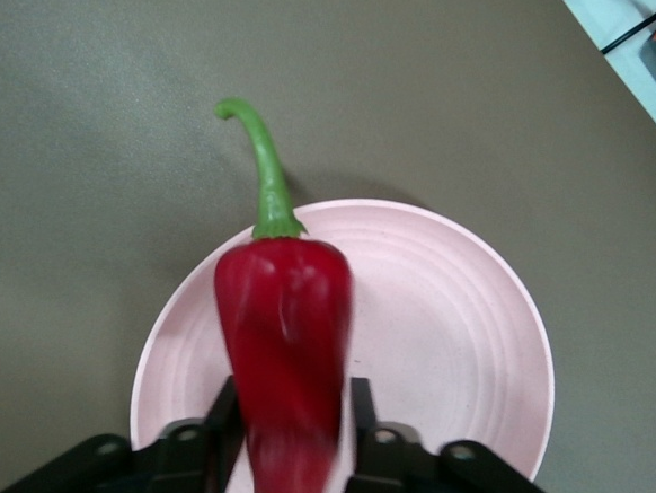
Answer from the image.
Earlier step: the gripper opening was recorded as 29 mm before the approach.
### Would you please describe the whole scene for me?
A shiny red pepper with a curved green stem is between the black jaws of a gripper. Behind it is a round, pale pink plate on a plain grey-brown surface. A light blue area with a dark cable shows in the top right corner.

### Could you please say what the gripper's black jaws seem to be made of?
Probably black plastic, with metal screws.

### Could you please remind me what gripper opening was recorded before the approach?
The recorded gripper opening was 29 mm.

### Camera distance of point <54, 71>? (in m) Just the number.
0.195

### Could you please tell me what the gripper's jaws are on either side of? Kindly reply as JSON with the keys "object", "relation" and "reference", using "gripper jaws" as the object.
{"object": "gripper jaws", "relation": "on either side of", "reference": "red pepper"}

### How far from the camera would you say the red chili pepper at pixel <284, 339> is? (in m) Just the number.
0.123

